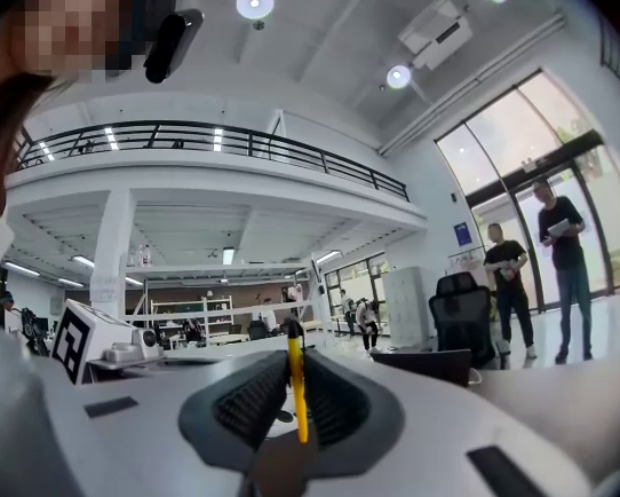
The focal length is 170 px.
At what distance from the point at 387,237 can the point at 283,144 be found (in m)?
3.512

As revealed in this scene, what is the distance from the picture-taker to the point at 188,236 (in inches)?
106.69

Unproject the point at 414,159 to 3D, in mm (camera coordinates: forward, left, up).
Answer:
(3966, -2748, 2345)

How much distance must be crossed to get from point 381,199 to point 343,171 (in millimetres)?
930

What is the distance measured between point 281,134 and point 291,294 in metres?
2.931

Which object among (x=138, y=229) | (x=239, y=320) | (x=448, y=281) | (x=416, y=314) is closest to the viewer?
(x=448, y=281)

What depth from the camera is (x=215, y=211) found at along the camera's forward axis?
2272 mm

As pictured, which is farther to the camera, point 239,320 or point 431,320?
point 239,320

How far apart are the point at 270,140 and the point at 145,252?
2.431 m

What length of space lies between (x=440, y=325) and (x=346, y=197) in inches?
76.28

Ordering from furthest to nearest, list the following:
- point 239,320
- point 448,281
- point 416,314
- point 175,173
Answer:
1. point 239,320
2. point 416,314
3. point 175,173
4. point 448,281

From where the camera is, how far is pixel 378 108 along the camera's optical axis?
13.123 feet

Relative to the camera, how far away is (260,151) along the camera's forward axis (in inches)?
88.14

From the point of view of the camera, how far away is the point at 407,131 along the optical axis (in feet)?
11.847

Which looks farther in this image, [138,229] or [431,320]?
[431,320]

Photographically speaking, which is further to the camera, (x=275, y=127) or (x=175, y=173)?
(x=275, y=127)

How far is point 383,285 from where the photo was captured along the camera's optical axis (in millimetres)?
4146

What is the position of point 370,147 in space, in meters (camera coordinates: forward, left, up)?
(4.283, -1.645, 2.758)

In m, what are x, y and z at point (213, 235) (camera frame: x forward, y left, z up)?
(2.889, 1.765, 0.263)

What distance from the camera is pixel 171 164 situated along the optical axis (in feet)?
4.452

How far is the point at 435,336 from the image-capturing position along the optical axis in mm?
3245

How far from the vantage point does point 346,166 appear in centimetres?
306.9

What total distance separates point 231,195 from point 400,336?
441.0cm
